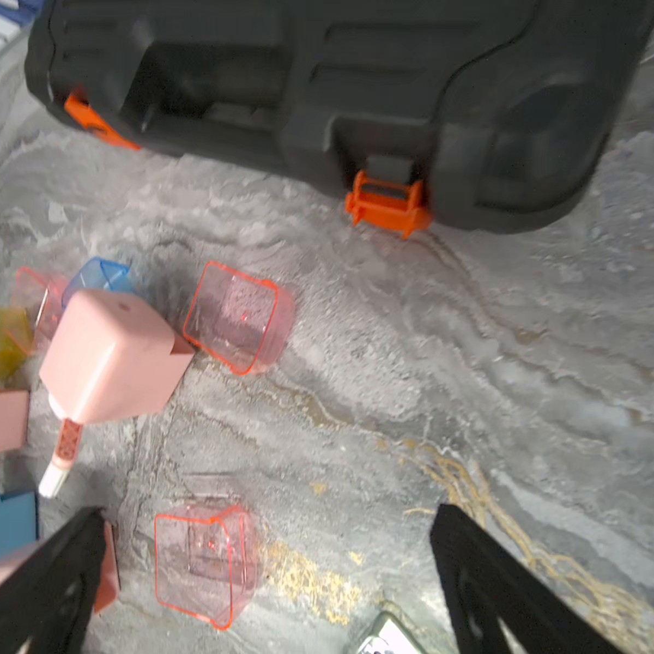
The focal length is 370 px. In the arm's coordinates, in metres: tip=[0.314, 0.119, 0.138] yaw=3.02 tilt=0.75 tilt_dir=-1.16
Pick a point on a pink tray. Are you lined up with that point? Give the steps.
Pink tray: pixel (205, 567)
Where the gripper would land if lowered vertically: (371, 450)
Error right in the image ≈ -0.117 m
Error up in the image ≈ -0.082 m
Image right, in the arm's axes = (cos(yaw), sin(yaw)) = (cos(3.02), sin(3.02)) = (-0.993, 0.121)
Image up, in the arm's axes = (-sin(yaw), cos(yaw)) = (-0.121, -0.993)
Move = error right * image right + error up * image up = -0.117 * (-0.993, 0.121) + (-0.082) * (-0.121, -0.993) = (0.126, 0.067) m
Target = tip + move = (0.314, 0.119) + (0.126, 0.067) = (0.440, 0.186) m
Distance to move = sqrt(0.126^2 + 0.067^2) = 0.143 m
Lined up (within 0.02 m)? 0.143 >= 0.02, so no
